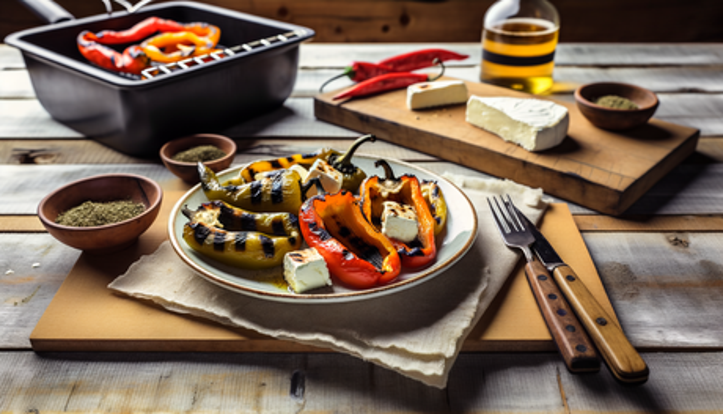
### Depth to the silver fork, please.
0.636 meters.

### How broad is the knife with wooden handle @ column 593, row 315?
0.019 meters.

### Need depth of the white ceramic plate from the camera.
0.652 meters.

### Find the depth of the knife with wooden handle @ column 593, row 315.
0.603 meters.

